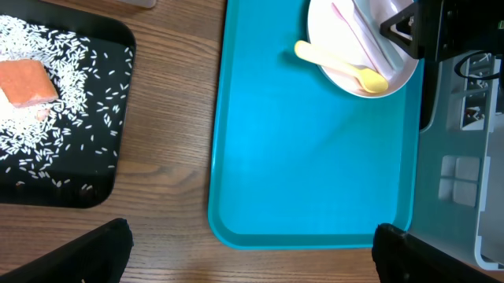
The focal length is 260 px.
Query: Tell me the sideways offset of the black tray at (x=81, y=166) relative to the end effector. Give it in centimeters. Count right as positive.
Result: -18.4
Query: How should I move — left/right, up/down — so the gripper aims at the yellow spoon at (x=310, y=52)? Give it in centimeters. Positive means right and up.
Result: [6.9, 3.5]
Query: Let me know the depth of the yellow spoon. Give it in centimeters.
Result: 30.6
Query: If the end effector travels 30 centimetres straight along where it's pointed, does it stop short of the black tray at (x=81, y=166)? Reply YES or NO.
Result: NO
